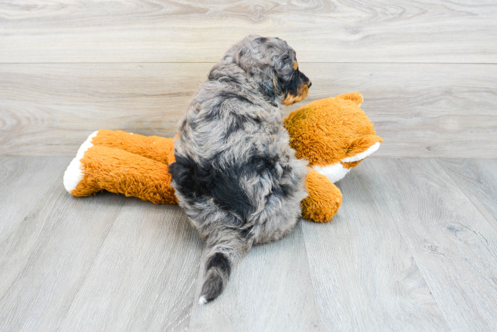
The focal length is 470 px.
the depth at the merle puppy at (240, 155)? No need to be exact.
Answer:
629 mm
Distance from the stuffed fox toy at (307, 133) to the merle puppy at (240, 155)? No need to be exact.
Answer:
156 mm
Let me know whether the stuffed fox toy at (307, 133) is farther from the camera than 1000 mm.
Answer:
nope
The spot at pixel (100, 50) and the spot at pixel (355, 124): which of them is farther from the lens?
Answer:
the spot at pixel (100, 50)
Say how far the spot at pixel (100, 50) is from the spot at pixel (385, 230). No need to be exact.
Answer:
588 mm
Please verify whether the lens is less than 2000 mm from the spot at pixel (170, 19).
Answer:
yep
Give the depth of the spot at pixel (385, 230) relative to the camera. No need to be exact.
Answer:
722 mm
